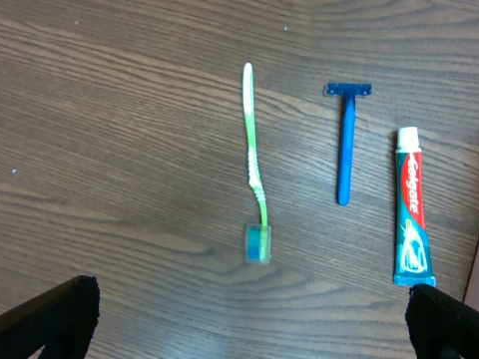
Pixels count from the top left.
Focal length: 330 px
Q1. For alignment with the smooth blue plastic razor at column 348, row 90, is a left correction of the hand required?
Options: No | Yes
A1. No

Q2. Moving forward 6 inches along where it's aimed, does the hand stay short of the smooth blue plastic razor?
Options: Yes | No
A2. Yes

Q3. Give the vertical distance between the gripper's pointing direction and the smooth blue plastic razor in the hand-mounted camera view. In inches, please.
A3. up: 0.6 inches

